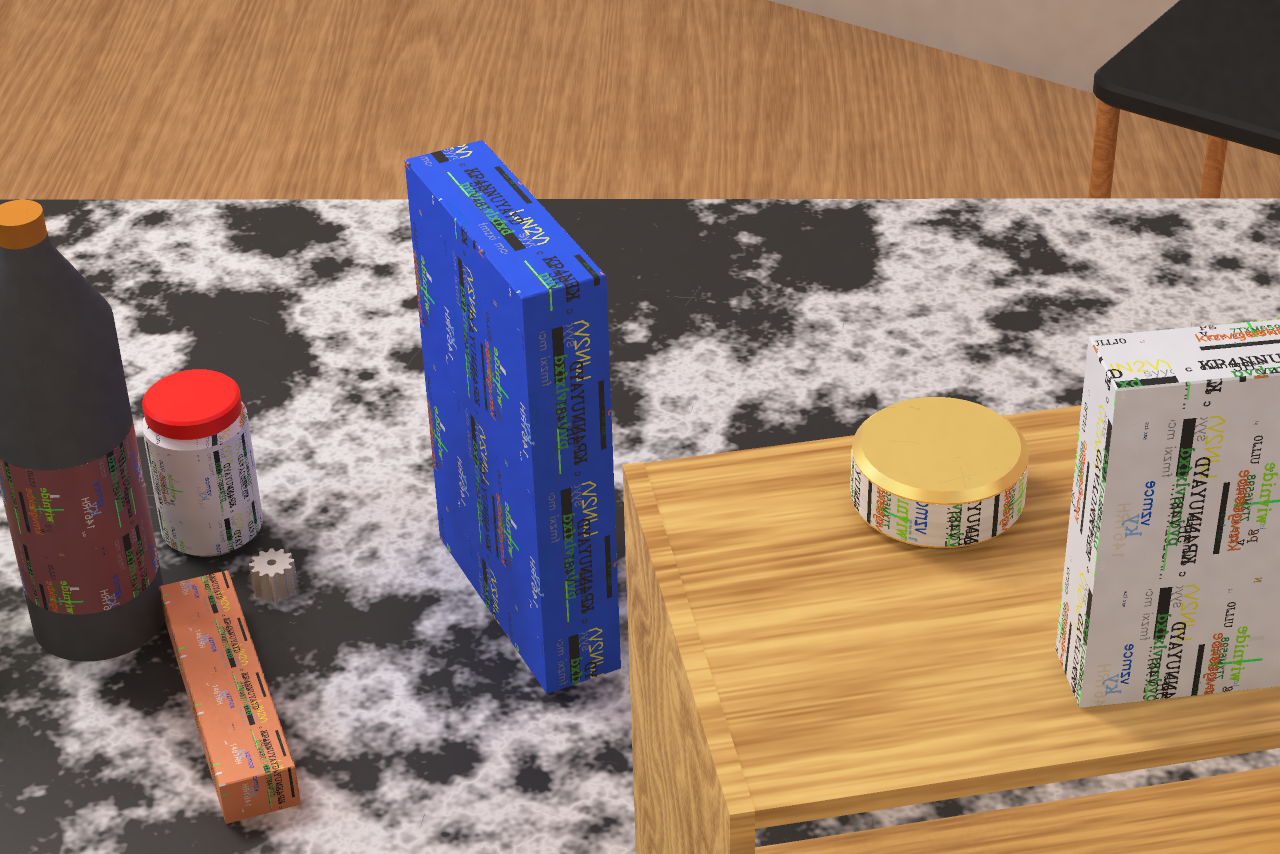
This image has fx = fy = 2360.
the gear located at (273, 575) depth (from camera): 5.1 ft.
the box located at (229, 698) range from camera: 4.7 ft.
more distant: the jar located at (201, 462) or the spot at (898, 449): The jar located at (201, 462).
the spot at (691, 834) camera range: 3.6 ft.
